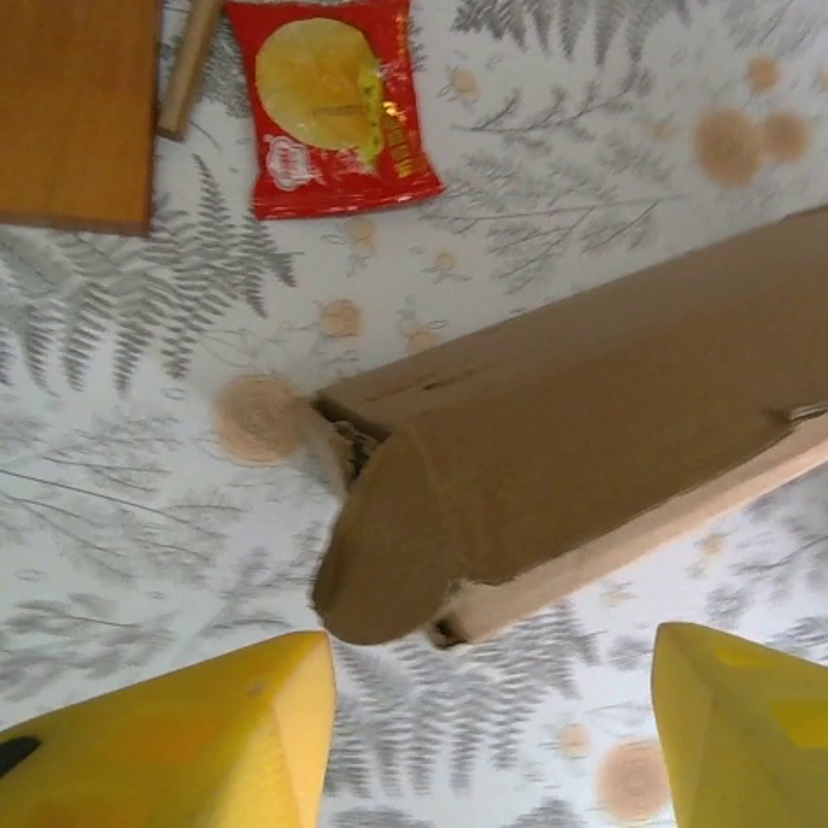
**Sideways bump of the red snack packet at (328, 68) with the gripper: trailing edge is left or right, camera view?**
right

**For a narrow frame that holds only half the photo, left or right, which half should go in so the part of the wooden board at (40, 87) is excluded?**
right

